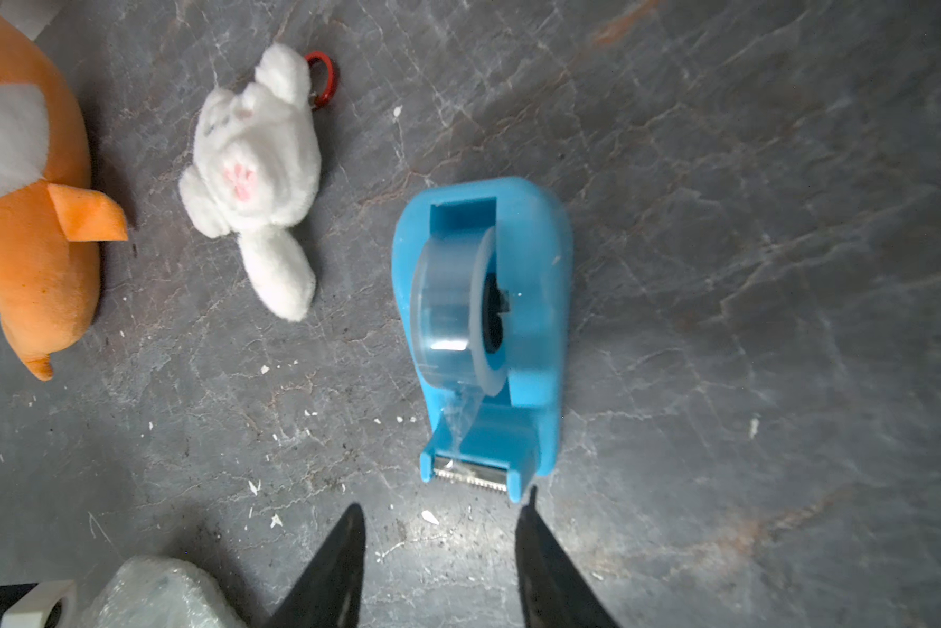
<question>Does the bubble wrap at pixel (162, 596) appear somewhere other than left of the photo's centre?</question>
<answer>No.</answer>
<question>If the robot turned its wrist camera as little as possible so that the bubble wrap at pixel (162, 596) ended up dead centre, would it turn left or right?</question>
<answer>Left.</answer>
